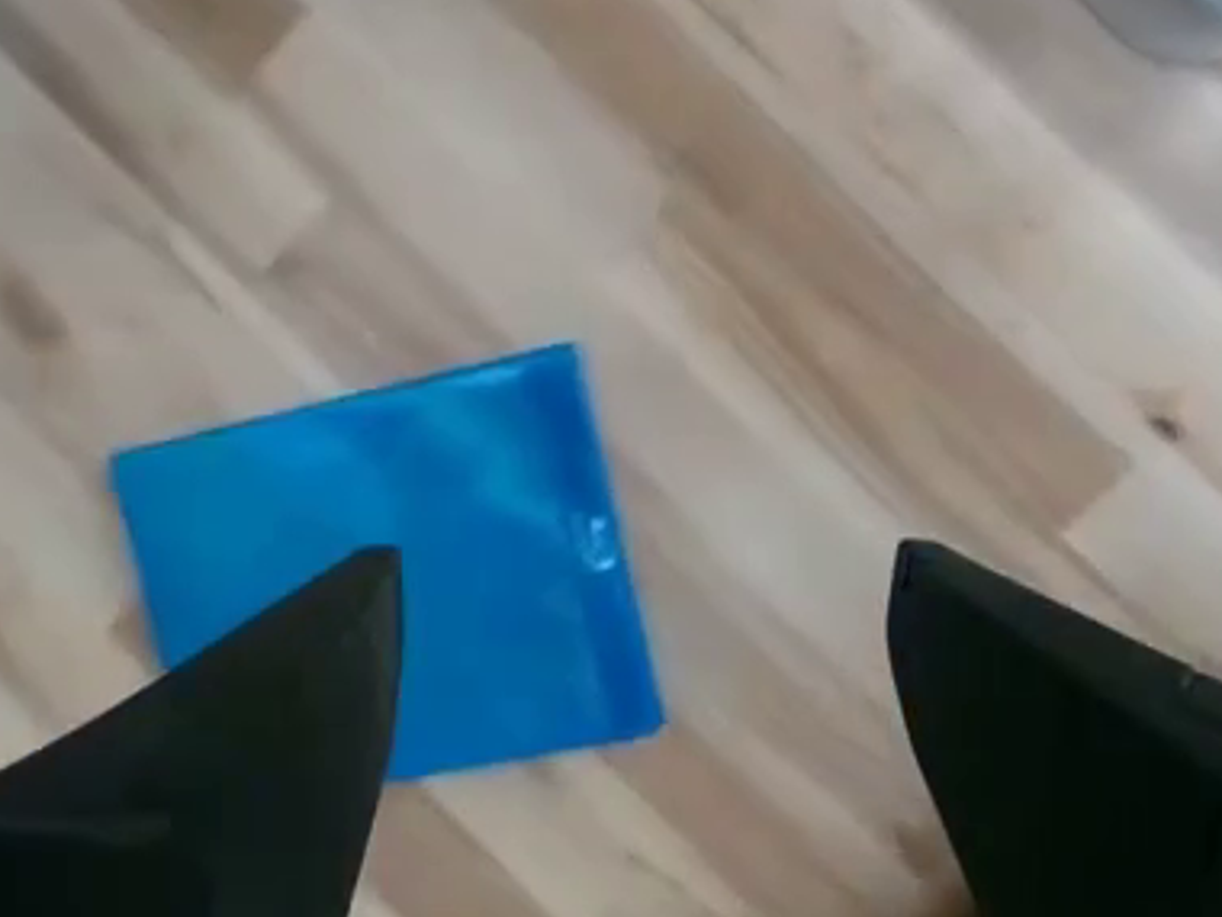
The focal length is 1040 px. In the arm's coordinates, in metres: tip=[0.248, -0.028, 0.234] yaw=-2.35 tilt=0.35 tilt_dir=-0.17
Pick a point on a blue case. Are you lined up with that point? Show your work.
Blue case: at (442, 468)
Where the gripper would land: (734, 412)
Offset right in the picture ≈ -0.098 m
Offset up in the picture ≈ -0.020 m
Picture right, in the arm's axes = (cos(yaw), sin(yaw)) = (cos(-2.35), sin(-2.35)) = (-0.703, -0.711)
Picture up, in the arm's axes = (-sin(yaw), cos(yaw)) = (0.711, -0.703)
Move = offset right × picture right + offset up × picture up = -0.098 × (-0.703, -0.711) + (-0.020) × (0.711, -0.703) = (0.055, 0.084) m
New position = tip + move = (0.248, -0.028) + (0.055, 0.084) = (0.303, 0.056) m
Distance to move = √(0.055² + 0.084²) = 0.100 m
Lined up (within 0.02 m)? 0.100 ≥ 0.02, so no
